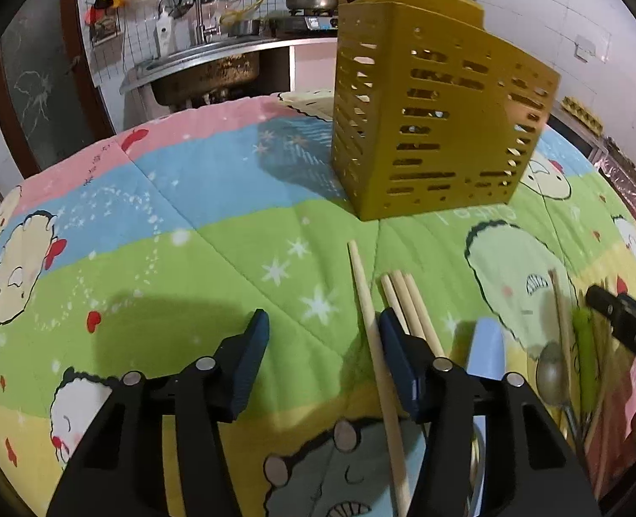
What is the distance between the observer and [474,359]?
9.8 cm

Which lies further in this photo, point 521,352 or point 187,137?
point 187,137

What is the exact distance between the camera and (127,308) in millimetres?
119

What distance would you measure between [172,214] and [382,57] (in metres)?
0.159

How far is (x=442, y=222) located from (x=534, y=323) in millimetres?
94

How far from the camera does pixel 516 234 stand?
15.8 centimetres

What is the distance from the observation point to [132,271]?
5.22 inches

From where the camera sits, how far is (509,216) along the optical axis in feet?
0.562

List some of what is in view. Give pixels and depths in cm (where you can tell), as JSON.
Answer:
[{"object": "green utensil", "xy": [586, 357]}, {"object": "yellow slotted utensil holder", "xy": [437, 122], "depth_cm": 11.4}, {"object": "pale blue handle", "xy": [487, 347], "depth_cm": 10.1}, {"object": "metal spoon", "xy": [552, 376]}]

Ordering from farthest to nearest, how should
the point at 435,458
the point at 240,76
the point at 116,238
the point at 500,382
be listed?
the point at 240,76 → the point at 116,238 → the point at 500,382 → the point at 435,458

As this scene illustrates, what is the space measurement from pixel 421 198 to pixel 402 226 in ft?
0.076

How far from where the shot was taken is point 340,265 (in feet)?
0.468

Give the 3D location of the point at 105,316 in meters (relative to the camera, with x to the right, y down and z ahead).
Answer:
(-0.129, 0.036, 0.115)

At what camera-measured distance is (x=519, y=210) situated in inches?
6.96

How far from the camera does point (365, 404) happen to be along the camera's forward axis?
0.101 meters

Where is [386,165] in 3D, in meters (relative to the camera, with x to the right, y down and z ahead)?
(0.037, -0.051, 0.133)

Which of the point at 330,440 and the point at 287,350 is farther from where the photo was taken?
the point at 287,350
